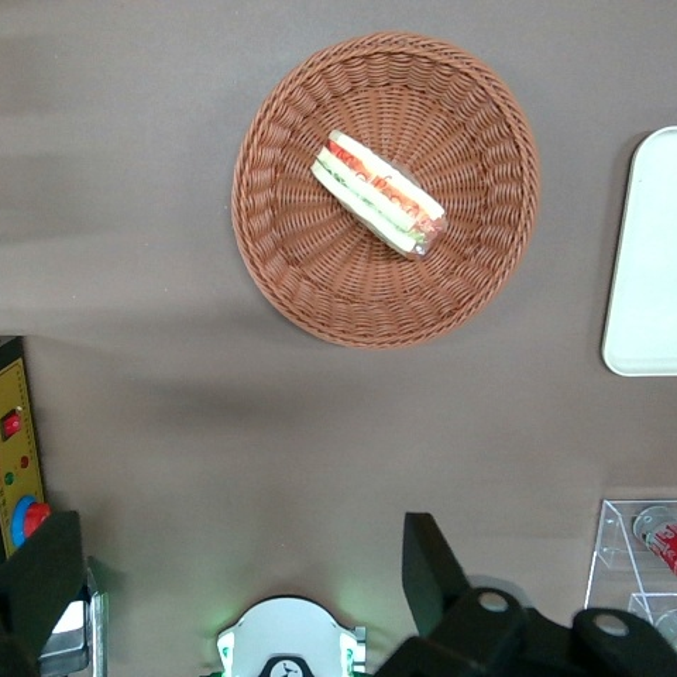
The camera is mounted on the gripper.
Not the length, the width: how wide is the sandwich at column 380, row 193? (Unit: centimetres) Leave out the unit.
5.3

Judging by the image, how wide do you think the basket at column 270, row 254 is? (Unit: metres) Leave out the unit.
0.290

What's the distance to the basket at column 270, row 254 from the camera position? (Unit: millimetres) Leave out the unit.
564

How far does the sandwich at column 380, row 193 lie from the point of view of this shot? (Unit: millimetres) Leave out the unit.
484

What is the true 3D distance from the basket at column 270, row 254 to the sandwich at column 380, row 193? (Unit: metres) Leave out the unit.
0.134

